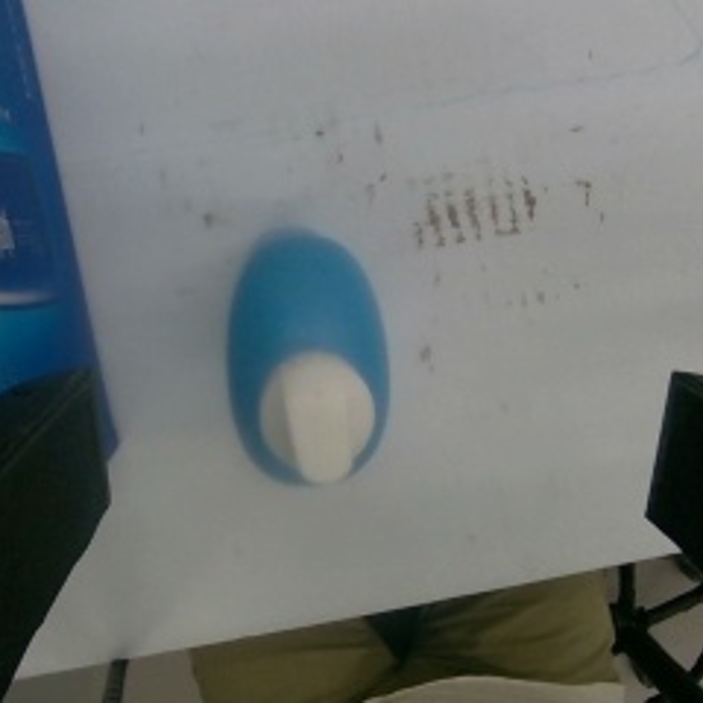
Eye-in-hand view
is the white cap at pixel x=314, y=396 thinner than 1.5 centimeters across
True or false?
False
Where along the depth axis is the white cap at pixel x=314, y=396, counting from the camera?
17.5 centimeters
